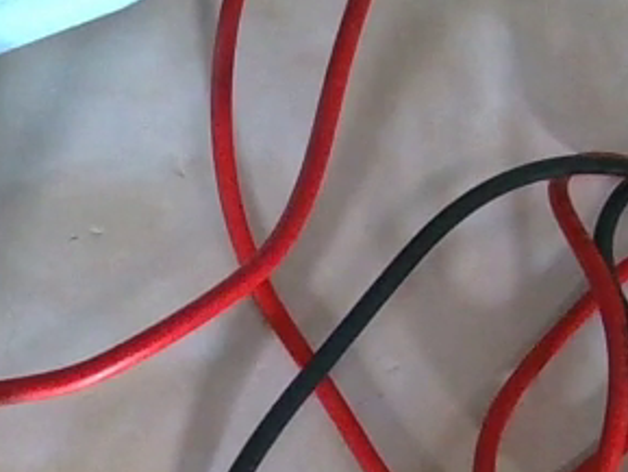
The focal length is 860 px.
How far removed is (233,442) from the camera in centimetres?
11.9

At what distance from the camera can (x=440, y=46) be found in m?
0.154

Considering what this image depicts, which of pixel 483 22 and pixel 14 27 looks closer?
pixel 14 27

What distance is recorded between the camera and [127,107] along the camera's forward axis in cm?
13.1

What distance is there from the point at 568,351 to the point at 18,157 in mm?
92

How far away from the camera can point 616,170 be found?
0.493 feet

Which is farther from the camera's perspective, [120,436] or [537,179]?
[537,179]

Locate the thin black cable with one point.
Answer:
(303, 392)

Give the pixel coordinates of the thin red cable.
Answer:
[303,218]

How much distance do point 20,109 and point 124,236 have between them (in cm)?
2.4

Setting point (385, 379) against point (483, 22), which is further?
point (483, 22)

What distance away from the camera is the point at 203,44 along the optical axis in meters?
0.139

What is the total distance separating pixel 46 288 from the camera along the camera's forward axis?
11.8cm

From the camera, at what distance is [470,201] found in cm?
14.2

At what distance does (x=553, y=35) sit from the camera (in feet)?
0.536

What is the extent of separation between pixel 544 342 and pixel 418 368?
2.3cm

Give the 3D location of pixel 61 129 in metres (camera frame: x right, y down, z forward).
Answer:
(-0.037, -0.015, 0.126)

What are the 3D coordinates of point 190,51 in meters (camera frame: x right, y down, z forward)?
(-0.020, -0.029, 0.138)

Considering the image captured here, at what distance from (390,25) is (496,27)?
2.1 centimetres
